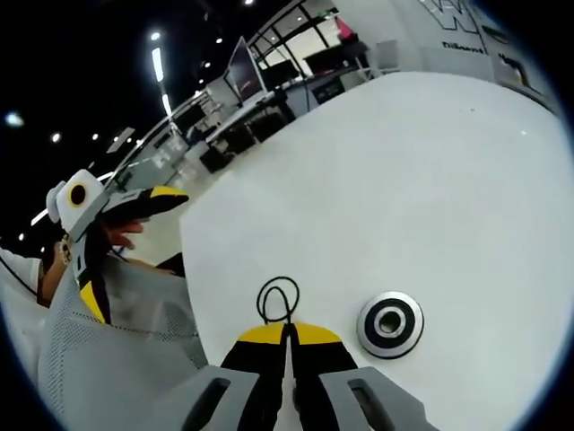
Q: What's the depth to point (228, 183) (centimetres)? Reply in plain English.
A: Looking through the camera, point (228, 183) is about 42 cm away.
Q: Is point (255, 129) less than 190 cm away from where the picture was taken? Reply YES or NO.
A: NO
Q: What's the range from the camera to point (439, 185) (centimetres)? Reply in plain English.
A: The distance between the camera and point (439, 185) comes out to 15 cm.
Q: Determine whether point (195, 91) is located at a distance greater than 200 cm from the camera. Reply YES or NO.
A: YES
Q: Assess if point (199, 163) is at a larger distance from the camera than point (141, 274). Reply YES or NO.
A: YES
